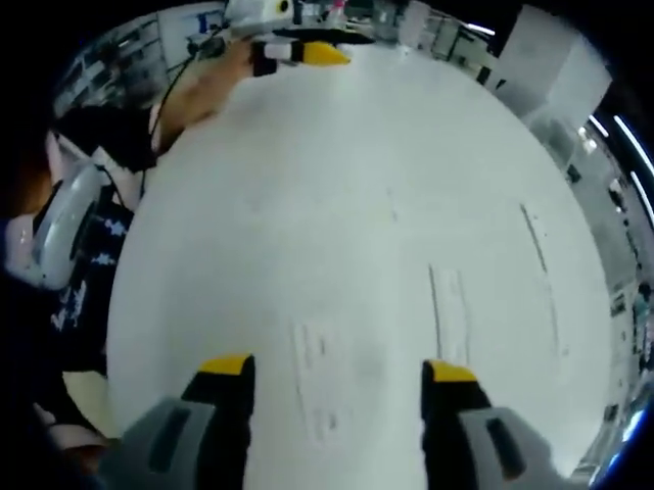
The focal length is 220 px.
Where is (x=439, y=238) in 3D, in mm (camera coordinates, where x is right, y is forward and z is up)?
(108, 201, 20)

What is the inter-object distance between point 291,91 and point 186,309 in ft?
1.285

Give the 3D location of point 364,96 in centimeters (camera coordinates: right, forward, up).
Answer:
(5.5, 31.4, 30.1)

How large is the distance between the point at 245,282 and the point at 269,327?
43 millimetres

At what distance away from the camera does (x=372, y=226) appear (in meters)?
0.199

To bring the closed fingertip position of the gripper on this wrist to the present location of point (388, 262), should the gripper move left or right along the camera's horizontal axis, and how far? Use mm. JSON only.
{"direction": "right", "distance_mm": 36}

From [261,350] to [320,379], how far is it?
0.165 feet

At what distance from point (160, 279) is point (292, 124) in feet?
0.844

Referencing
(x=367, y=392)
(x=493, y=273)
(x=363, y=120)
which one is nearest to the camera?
(x=367, y=392)

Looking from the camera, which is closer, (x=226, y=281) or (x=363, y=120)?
(x=226, y=281)

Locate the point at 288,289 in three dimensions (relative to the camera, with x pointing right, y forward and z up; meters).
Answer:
(-0.037, 0.170, -0.025)

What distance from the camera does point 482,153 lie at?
28.7 centimetres

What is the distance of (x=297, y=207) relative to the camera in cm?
20.0

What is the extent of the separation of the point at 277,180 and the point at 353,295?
0.465 feet

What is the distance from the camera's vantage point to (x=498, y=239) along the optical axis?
0.212 meters

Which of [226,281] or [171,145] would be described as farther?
[171,145]

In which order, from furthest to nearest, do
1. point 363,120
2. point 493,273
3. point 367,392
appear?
point 363,120 → point 493,273 → point 367,392

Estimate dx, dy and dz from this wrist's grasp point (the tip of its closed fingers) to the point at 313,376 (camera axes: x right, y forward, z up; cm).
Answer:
(-2.8, 1.7, -3.4)

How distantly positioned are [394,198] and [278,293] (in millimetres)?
150

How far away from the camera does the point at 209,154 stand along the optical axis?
0.740 feet

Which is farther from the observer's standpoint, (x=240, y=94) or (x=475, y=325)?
(x=240, y=94)

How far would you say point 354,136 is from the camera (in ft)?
0.832

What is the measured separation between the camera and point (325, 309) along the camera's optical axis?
166 millimetres

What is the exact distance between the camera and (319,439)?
0.124m

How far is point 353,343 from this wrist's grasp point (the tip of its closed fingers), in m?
0.032

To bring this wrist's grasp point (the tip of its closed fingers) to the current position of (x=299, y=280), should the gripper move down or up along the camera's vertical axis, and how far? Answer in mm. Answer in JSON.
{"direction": "up", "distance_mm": 37}

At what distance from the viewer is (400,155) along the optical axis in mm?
246
